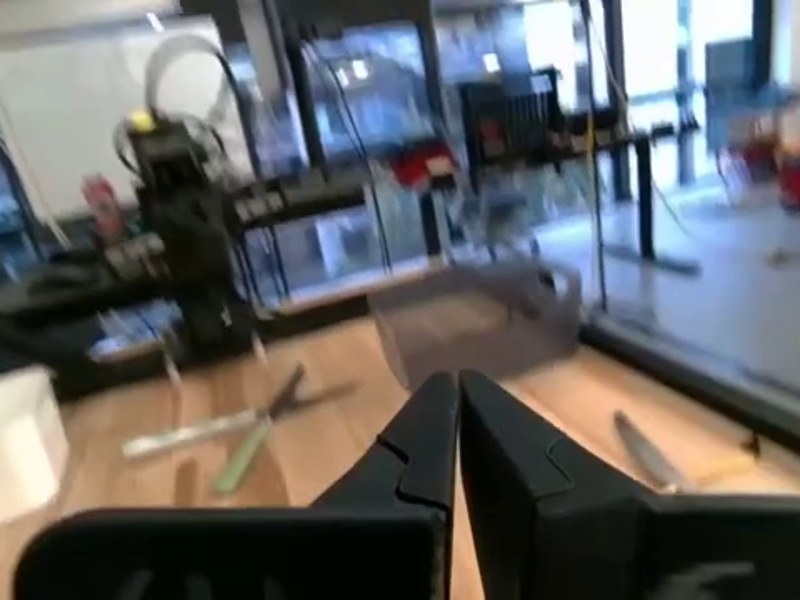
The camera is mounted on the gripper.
(1) Please find the distance between the silver blade and the gripper's fingertips. Report lengths in cm. Round it.
Solution: 32 cm.
